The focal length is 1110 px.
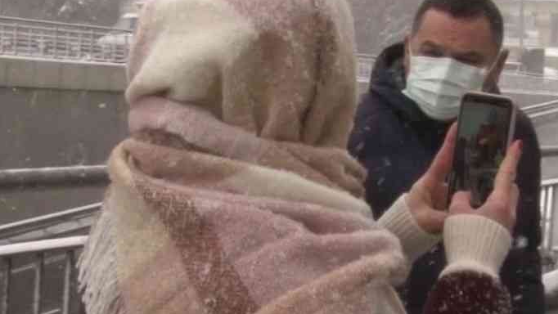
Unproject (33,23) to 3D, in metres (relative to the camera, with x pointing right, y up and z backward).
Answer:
(-6.91, 3.77, -31.64)

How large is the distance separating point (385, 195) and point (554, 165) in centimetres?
1273

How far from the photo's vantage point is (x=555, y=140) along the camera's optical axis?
117ft

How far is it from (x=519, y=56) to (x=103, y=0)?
76.6ft

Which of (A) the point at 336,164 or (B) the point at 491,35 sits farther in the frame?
(B) the point at 491,35

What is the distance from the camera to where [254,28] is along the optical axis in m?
1.55

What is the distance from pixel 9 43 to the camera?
3084 cm

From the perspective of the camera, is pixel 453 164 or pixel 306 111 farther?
pixel 453 164

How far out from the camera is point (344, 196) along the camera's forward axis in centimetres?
168

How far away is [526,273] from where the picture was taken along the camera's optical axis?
296 centimetres

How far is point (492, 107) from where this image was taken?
7.51 feet

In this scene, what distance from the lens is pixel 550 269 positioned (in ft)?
27.7

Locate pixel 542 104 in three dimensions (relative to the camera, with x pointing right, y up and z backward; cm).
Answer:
(762, 152, -3185)

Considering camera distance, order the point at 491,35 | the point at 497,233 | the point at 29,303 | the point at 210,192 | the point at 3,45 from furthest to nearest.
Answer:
1. the point at 3,45
2. the point at 29,303
3. the point at 491,35
4. the point at 497,233
5. the point at 210,192

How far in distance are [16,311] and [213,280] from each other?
4.05m

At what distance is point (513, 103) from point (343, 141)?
667 mm

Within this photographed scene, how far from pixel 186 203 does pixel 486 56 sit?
5.60 feet

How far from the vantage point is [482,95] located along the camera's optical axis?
2.32 meters

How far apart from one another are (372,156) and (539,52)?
30684mm

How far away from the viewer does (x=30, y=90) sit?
30.1 metres

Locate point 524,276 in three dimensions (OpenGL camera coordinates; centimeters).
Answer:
(66, -32, -296)

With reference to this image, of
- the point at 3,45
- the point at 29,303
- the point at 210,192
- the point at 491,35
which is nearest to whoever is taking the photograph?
the point at 210,192

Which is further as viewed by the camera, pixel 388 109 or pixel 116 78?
pixel 116 78
